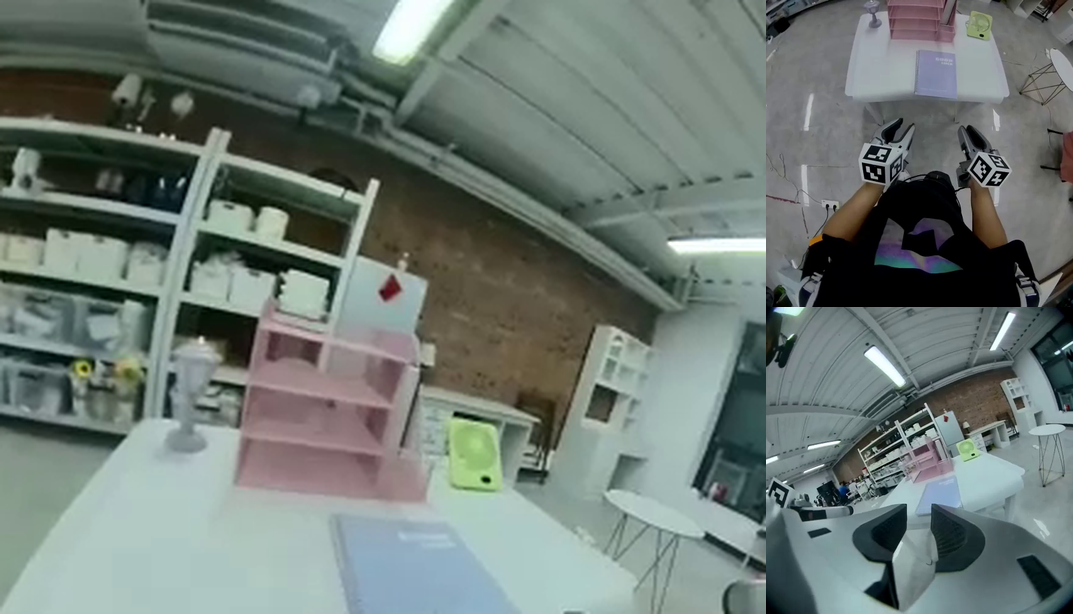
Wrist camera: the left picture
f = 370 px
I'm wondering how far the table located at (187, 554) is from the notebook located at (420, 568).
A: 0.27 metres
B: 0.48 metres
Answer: A
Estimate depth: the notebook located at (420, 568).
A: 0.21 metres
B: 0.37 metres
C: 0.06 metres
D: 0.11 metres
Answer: B
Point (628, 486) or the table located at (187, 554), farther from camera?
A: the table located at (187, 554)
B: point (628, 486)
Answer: B
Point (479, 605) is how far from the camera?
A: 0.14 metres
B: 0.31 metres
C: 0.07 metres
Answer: B
